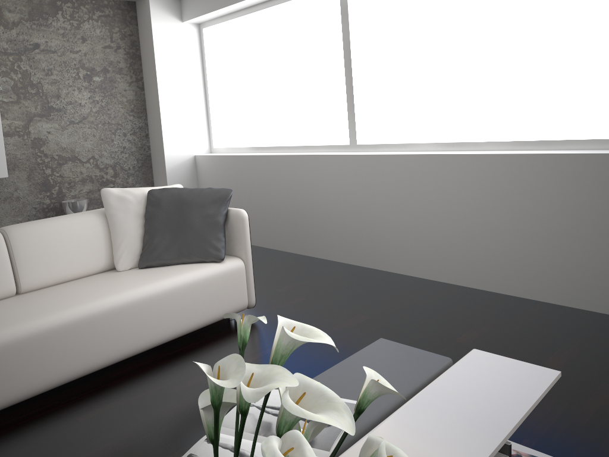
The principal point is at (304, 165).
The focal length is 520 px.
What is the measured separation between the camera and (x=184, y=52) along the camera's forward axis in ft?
18.0

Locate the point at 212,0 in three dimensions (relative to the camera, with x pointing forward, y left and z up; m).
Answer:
(5.05, 0.89, 1.59)

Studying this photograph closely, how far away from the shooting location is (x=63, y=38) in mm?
4913

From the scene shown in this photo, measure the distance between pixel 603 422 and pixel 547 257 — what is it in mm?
1242

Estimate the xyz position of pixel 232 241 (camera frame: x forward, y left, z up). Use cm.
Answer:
(316, 43, -46)

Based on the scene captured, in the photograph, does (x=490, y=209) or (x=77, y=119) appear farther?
(x=77, y=119)

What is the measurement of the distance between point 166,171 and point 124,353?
3.00 meters

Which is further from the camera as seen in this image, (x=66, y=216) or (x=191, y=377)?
(x=66, y=216)

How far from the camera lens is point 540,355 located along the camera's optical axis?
2416mm

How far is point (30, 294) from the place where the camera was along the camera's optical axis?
8.89ft

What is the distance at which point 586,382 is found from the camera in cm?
216

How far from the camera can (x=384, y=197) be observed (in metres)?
3.82

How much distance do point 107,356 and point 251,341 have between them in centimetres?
73

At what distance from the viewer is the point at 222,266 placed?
299 cm

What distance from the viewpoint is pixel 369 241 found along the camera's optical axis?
3967 mm

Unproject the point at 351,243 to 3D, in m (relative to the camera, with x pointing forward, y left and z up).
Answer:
(4.11, -0.37, -0.61)

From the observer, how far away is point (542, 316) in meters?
2.85

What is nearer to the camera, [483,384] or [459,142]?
[483,384]

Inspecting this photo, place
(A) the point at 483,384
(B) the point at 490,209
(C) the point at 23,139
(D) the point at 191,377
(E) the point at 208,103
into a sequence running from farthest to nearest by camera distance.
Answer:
(E) the point at 208,103
(C) the point at 23,139
(B) the point at 490,209
(D) the point at 191,377
(A) the point at 483,384

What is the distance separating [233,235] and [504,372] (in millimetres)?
1837

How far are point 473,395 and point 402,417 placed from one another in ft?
0.80

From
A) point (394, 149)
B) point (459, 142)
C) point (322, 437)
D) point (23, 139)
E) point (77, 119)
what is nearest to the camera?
point (322, 437)

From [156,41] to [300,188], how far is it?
7.22 ft
